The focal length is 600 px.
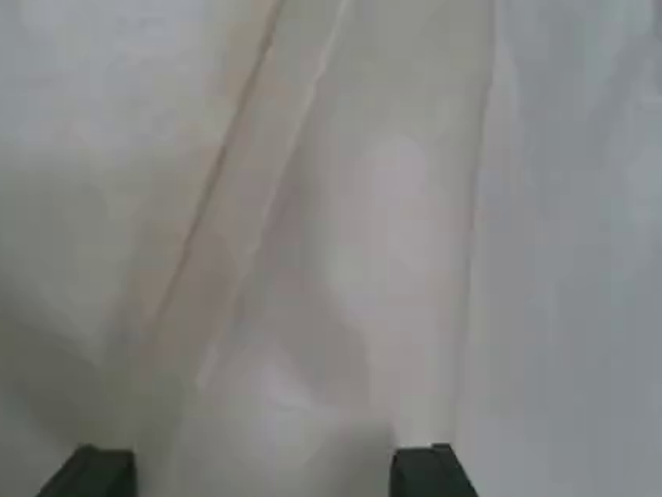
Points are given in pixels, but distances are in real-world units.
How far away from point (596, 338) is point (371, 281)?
0.319ft

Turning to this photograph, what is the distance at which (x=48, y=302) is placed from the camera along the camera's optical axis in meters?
0.161

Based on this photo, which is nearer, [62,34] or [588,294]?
[62,34]

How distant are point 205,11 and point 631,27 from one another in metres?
0.149

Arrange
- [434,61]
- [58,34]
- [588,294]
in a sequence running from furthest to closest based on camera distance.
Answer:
[588,294] → [434,61] → [58,34]

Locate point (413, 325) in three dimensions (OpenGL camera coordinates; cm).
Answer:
(2.6, -2.4, -18.9)

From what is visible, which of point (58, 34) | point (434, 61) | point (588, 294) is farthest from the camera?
point (588, 294)

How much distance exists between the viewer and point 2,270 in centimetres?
15.6

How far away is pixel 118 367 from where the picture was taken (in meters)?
0.168

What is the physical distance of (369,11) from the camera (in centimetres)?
17.5

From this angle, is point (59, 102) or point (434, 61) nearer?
point (59, 102)

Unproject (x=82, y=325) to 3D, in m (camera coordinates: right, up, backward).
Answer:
(-0.069, -0.022, -0.164)

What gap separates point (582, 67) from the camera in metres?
0.212

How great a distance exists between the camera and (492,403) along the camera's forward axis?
0.689 feet

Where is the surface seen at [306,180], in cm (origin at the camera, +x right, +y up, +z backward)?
(-0.7, 1.9, -17.2)

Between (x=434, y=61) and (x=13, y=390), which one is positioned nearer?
(x=13, y=390)

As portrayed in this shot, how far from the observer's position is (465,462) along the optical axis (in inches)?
8.20

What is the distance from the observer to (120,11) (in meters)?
0.161

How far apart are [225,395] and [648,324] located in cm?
16.3

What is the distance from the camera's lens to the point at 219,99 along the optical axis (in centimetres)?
17.2

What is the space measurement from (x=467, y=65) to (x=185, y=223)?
10.0 cm

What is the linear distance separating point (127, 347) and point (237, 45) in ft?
0.302

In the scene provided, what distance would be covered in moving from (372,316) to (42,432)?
0.329 feet
